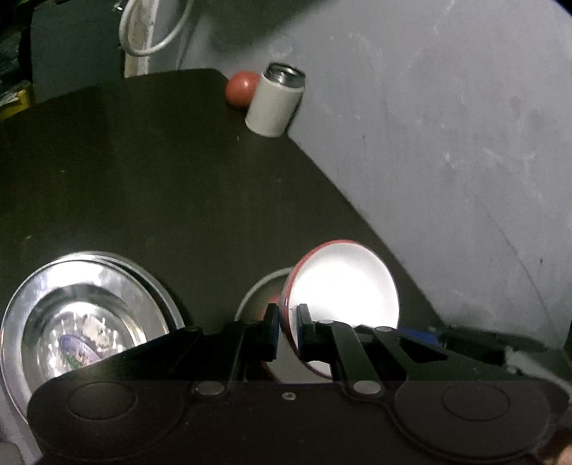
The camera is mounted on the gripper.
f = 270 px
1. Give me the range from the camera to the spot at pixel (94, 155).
~26.1 cm
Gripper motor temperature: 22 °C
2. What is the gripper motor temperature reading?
22 °C
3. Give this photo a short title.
Gripper above a dark tabletop
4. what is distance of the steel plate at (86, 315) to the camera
~17.1 cm
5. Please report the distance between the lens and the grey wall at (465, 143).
~23.4 cm
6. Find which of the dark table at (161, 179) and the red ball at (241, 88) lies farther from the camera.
the red ball
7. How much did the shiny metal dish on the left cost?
The photo doesn't show what it cost, so I can't tell.
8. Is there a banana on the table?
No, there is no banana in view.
